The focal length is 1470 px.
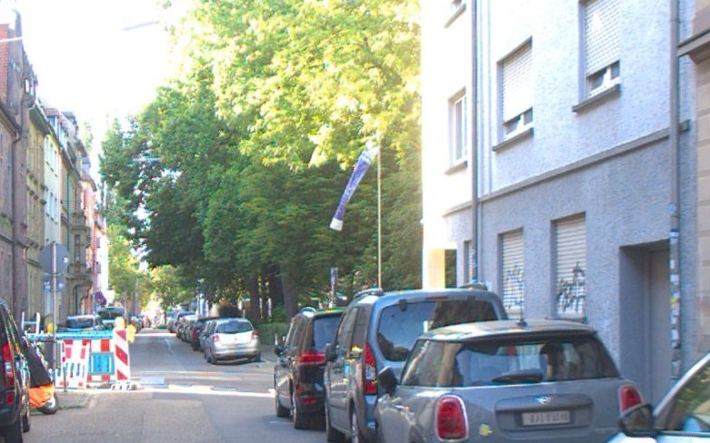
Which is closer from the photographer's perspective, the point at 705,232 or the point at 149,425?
the point at 705,232

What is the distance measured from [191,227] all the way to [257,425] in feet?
190

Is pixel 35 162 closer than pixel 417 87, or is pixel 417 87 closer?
pixel 417 87

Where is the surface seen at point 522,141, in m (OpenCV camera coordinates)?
(2.60, -1.19, 23.66)

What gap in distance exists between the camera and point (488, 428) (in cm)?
1014

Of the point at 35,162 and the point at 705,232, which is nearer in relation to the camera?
the point at 705,232

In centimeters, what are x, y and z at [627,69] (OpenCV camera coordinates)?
(330, -176, 1852)

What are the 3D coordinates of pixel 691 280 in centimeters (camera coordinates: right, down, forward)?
(359, 63, 1624)

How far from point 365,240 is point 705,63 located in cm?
4438

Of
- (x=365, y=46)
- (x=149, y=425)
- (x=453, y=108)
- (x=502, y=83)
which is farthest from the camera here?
(x=365, y=46)

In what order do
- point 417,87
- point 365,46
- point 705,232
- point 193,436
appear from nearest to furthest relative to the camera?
1. point 705,232
2. point 193,436
3. point 417,87
4. point 365,46

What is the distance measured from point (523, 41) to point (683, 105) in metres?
7.43

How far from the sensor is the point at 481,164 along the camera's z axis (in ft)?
86.4

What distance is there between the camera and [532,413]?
10191 mm

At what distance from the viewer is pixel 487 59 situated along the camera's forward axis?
85.5 feet

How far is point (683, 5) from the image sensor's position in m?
16.6

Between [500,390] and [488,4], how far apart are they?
53.7ft

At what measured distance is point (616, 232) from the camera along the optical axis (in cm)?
1886

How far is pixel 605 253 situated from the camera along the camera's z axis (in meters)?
19.3

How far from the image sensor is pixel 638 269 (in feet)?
60.9

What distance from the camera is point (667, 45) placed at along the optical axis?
1719 cm

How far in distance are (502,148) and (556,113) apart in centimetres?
331

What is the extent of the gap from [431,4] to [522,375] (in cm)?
2161
